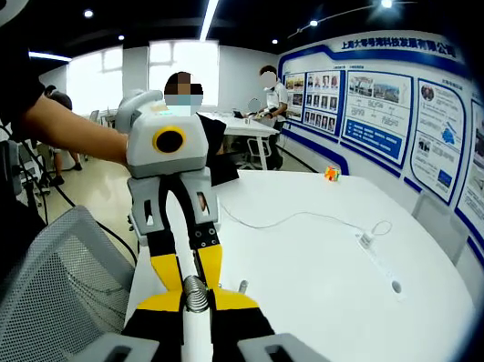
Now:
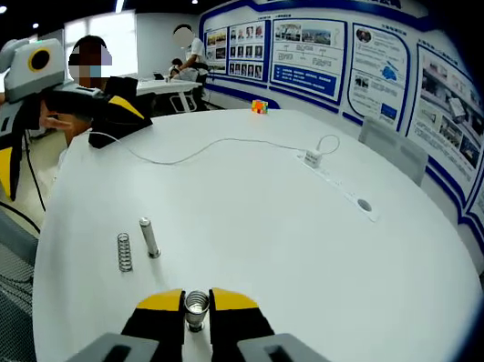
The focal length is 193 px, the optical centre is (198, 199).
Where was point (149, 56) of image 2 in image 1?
[229, 90]
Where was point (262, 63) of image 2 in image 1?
[335, 116]
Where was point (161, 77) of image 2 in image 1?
[240, 116]
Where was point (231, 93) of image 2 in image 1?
[305, 142]
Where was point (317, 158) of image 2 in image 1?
[370, 241]
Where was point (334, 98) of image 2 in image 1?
[398, 161]
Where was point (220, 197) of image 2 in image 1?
[291, 268]
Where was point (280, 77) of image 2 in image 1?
[351, 133]
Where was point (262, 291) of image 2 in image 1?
[305, 342]
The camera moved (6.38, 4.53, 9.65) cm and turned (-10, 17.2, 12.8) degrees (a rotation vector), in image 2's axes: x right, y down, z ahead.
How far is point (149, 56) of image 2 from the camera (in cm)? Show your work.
Match in image 1: (229, 90)
Lens distortion: too large to triangulate
Depth ≈ 336.6 cm
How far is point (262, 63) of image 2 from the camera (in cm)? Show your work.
Match in image 1: (335, 116)
Lens distortion: too large to triangulate
Depth ≈ 227.5 cm
